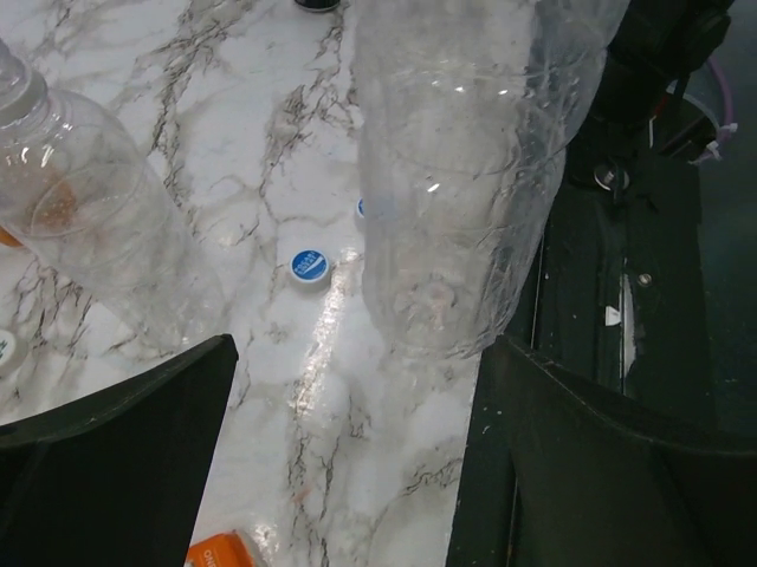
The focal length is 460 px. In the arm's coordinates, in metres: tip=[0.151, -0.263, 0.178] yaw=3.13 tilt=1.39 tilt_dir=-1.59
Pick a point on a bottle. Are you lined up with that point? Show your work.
Bottle: pixel (85, 203)
Spot straight below the gripper: (363, 447)
Gap right in the image ≈ -0.111 m
Gap up in the image ≈ 0.063 m
Image right, in the arm's axes = (cos(yaw), sin(yaw)) = (cos(3.13), sin(3.13)) = (-1.000, 0.012)
Image up, in the arm's axes = (-sin(yaw), cos(yaw)) = (-0.012, -1.000)
Move = gap right × image right + gap up × image up = -0.111 × (-1.000, 0.012) + 0.063 × (-0.012, -1.000) = (0.110, -0.064) m
Target = tip + move = (0.151, -0.263) + (0.110, -0.064) = (0.261, -0.327) m
Distance to move = √(0.110² + (-0.064)²) = 0.127 m
Lined up (within 0.02 m)? 0.127 ≥ 0.02, so no
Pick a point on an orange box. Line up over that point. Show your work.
Orange box: pixel (225, 549)
Spot straight below the gripper: (363, 447)
Gap right in the image ≈ -0.071 m
Gap up in the image ≈ -0.057 m
Image right, in the arm's axes = (cos(yaw), sin(yaw)) = (cos(3.13), sin(3.13)) = (-1.000, 0.012)
Image up, in the arm's axes = (-sin(yaw), cos(yaw)) = (-0.012, -1.000)
Move = gap right × image right + gap up × image up = -0.071 × (-1.000, 0.012) + (-0.057) × (-0.012, -1.000) = (0.072, 0.056) m
Target = tip + move = (0.151, -0.263) + (0.072, 0.056) = (0.223, -0.207) m
Distance to move = √(0.072² + 0.056²) = 0.091 m
Lined up before the move (within 0.02 m)? 0.091 ≥ 0.02, so no
